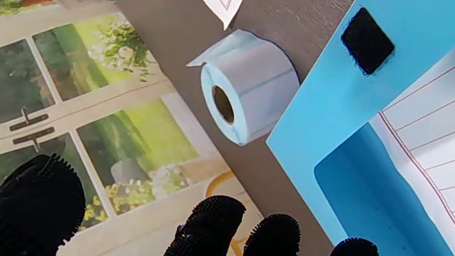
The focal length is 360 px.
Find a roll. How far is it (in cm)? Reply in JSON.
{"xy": [244, 90], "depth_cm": 31.1}
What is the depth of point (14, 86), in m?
0.694
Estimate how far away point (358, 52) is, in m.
0.167
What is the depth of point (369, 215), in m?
0.266
